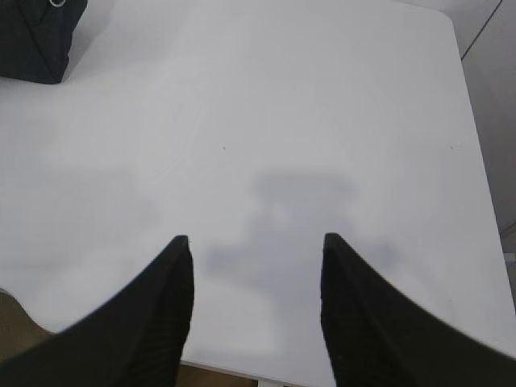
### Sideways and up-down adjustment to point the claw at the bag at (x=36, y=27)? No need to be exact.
0.21 m to the left and 0.05 m up

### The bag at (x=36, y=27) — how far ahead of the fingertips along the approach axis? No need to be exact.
about 0.32 m

